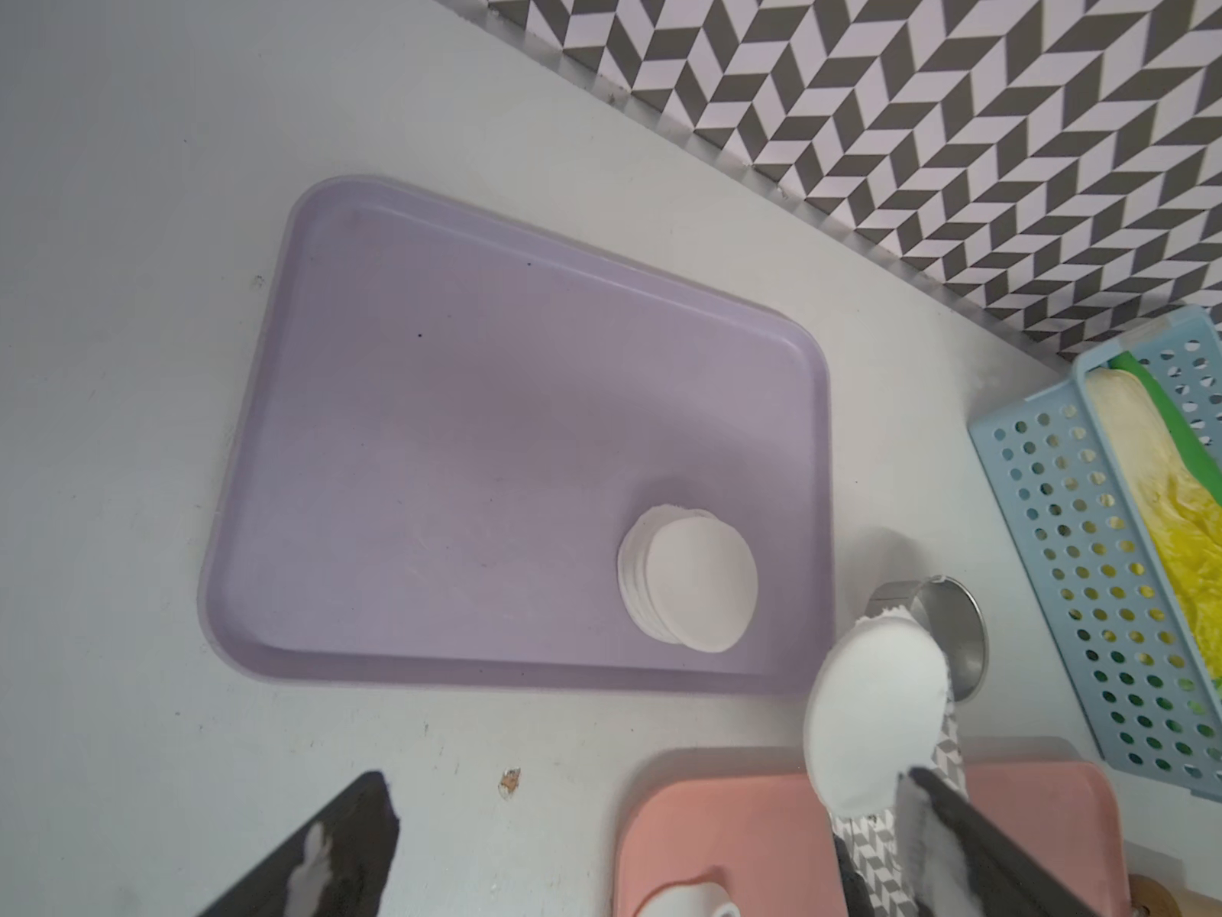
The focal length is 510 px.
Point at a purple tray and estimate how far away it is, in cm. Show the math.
Position in the image: (477, 436)
Opposite edges: (238, 425), (830, 445)
Apparent span = sqrt((830 - 238)**2 + (445 - 425)**2) = 592 px
True span ~ 35.7 cm
Distance from the camera = focal length * true span / apparent span = 510 * 35.7 / 592 = 30.8 cm
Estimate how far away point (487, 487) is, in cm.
27.7
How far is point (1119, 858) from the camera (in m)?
0.37
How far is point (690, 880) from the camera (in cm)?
26.9
